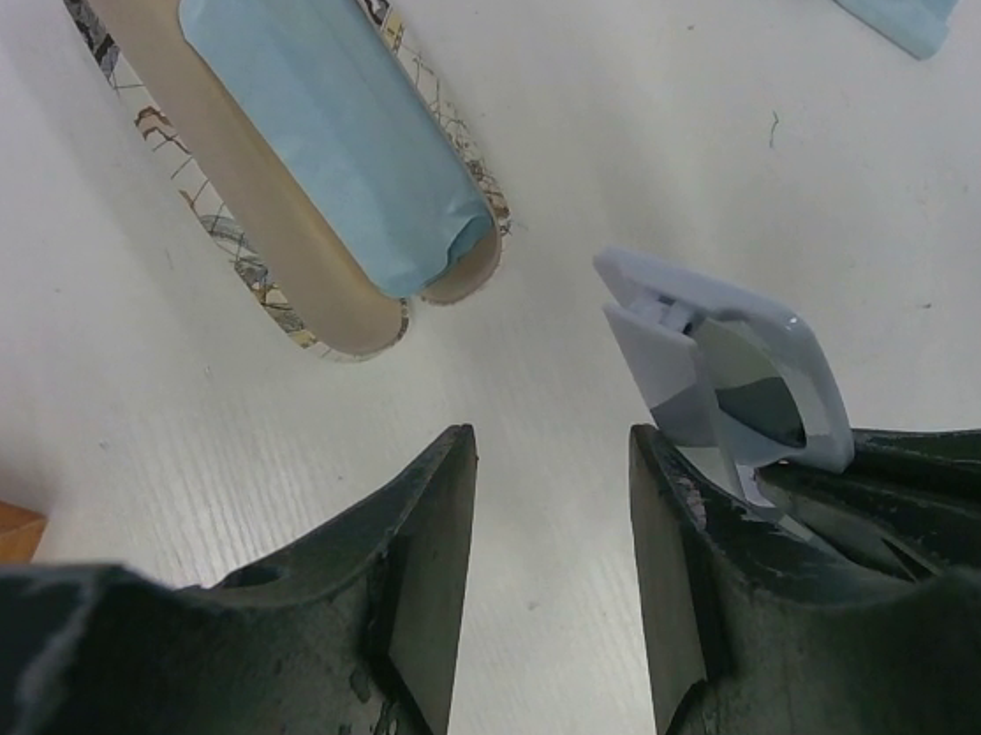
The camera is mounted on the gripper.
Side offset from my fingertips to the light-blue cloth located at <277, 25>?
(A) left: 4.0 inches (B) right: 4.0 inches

(A)

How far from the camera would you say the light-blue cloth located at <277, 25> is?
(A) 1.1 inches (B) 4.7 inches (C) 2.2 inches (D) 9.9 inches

(D)

